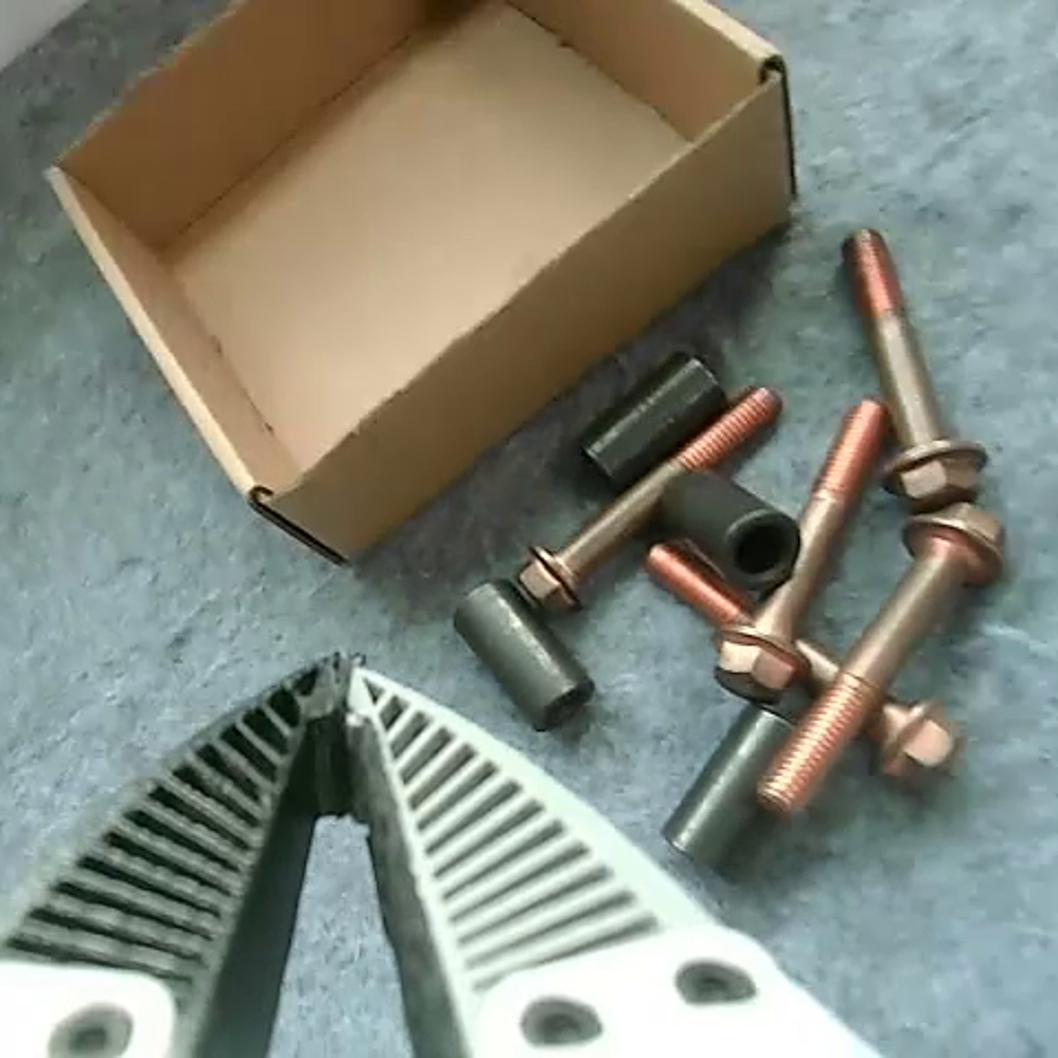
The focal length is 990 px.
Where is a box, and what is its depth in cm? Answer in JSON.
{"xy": [558, 375], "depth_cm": 25.5}
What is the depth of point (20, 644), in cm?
31.5
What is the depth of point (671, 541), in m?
0.237
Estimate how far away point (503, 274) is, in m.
0.284
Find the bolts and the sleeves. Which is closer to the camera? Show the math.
Bolts: pixel (878, 664), depth ≈ 19.7 cm
Sleeves: pixel (525, 653), depth ≈ 22.9 cm
Comparison: 19.7 < 22.9
Closer to the camera: bolts
